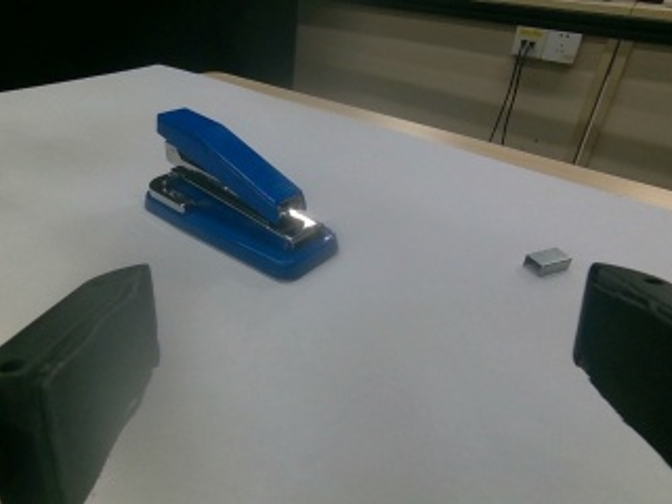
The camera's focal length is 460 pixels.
If the stapler were moved halfway toward the small grey block seen at (x=547, y=261), would it then be right of the small grey block seen at (x=547, y=261) in the camera's view? Answer in JSON. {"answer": "no"}
Swiping on a touchscreen showing this image from the stapler straight over to the small grey block seen at (x=547, y=261), would the swipe go right or left? Answer in JSON. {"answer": "right"}
